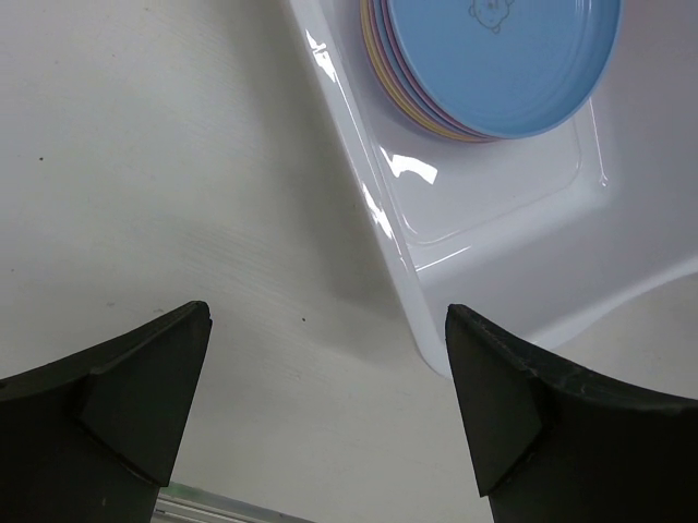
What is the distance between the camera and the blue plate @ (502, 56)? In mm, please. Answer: about 317 millimeters
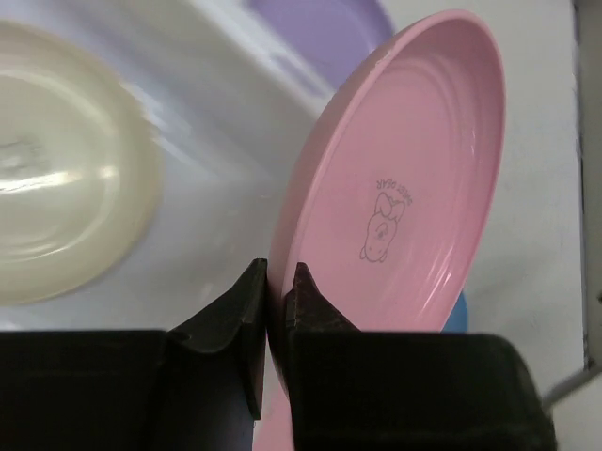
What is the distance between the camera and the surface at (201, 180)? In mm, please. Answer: about 355 millimeters
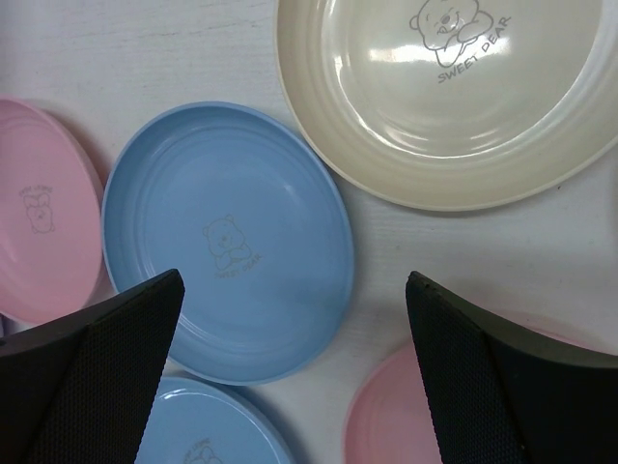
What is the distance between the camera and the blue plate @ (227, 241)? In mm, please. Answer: about 281 millimeters
